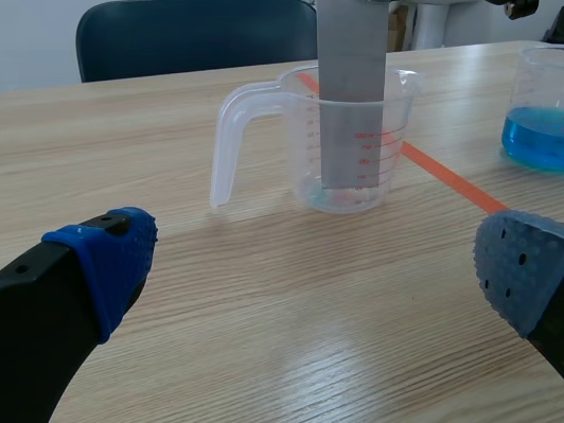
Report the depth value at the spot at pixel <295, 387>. 182 mm.
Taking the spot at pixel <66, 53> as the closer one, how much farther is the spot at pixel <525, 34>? 1072 mm.
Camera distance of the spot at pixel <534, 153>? 361 mm.
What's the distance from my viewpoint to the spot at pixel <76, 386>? 178 mm.
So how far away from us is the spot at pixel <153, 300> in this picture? 225 mm.
